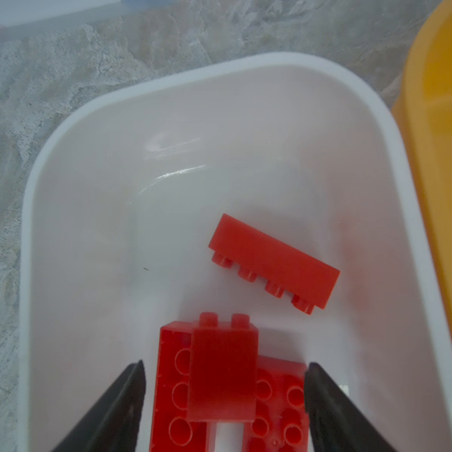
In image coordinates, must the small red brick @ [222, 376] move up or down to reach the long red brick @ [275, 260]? Up.
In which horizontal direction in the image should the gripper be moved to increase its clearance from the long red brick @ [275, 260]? Left.
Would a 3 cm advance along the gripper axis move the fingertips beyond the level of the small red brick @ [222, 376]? Yes.
